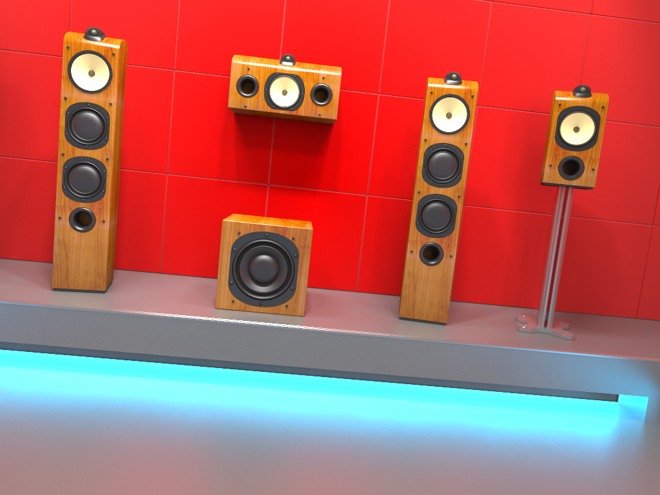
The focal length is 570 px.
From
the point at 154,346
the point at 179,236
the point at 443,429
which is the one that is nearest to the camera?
the point at 443,429

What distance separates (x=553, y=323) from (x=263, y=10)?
6.54ft

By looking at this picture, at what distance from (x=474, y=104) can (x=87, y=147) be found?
64.7 inches

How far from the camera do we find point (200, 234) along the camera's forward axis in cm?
286

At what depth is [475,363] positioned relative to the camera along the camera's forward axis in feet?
7.19

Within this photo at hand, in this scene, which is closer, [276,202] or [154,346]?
[154,346]

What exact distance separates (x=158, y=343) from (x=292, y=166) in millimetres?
1140

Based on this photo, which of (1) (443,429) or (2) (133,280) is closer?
(1) (443,429)

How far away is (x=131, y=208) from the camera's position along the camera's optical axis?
283 centimetres

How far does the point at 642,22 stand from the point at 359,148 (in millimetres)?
1538

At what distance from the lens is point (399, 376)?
2394mm

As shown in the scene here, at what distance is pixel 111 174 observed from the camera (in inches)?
90.0

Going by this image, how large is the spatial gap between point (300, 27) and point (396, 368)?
66.1 inches

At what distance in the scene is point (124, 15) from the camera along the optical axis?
107 inches

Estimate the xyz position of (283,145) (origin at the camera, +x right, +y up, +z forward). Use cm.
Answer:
(-23, 51, 283)

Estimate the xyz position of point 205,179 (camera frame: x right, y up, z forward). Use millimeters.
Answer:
(-617, 337, 2830)

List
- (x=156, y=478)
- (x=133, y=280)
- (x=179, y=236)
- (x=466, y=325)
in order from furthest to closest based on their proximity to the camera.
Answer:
(x=179, y=236) > (x=133, y=280) > (x=466, y=325) > (x=156, y=478)

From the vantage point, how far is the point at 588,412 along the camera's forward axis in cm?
229

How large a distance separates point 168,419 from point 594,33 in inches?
104

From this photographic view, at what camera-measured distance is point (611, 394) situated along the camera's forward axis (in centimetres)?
245

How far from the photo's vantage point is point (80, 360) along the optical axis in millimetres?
2262

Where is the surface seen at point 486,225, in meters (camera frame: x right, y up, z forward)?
(0.80, 0.11, 2.93)

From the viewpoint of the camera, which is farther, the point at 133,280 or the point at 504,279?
the point at 504,279
